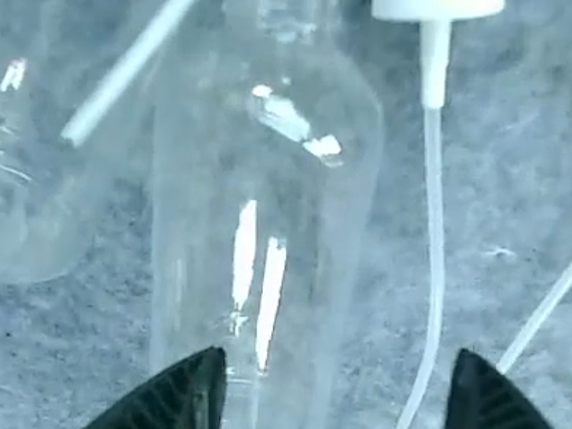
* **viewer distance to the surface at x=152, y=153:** 15 cm
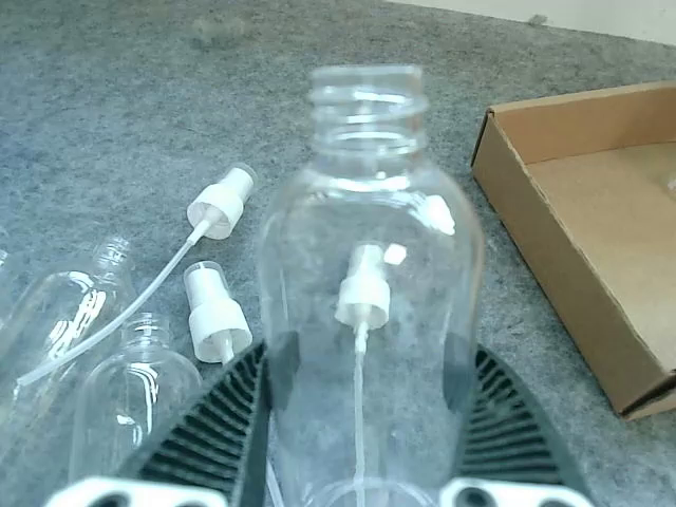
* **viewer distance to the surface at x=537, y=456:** 10 cm
